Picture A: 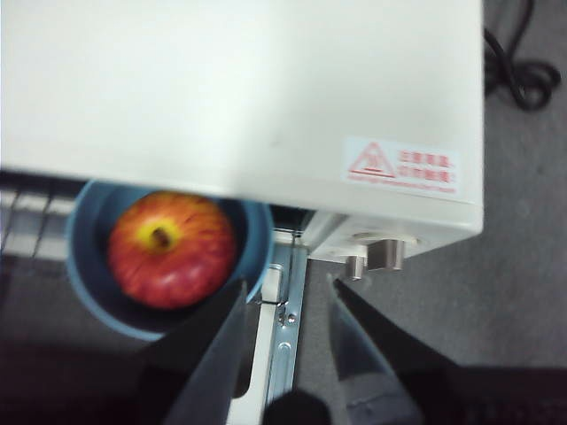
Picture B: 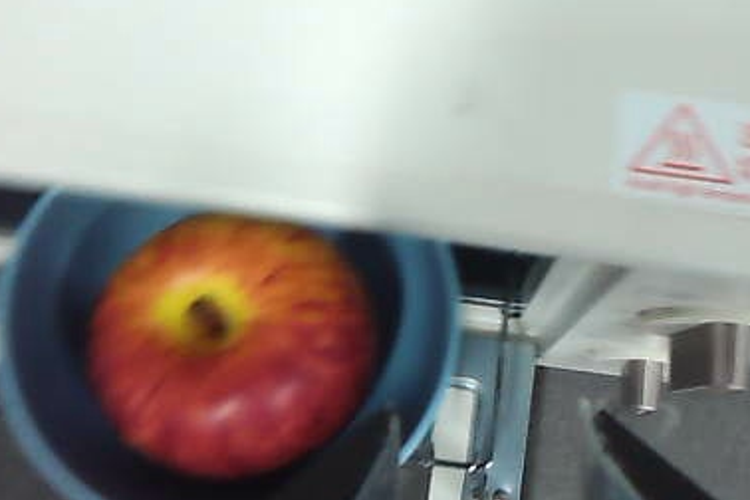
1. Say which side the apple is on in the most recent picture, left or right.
left
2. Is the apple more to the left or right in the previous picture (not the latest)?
left
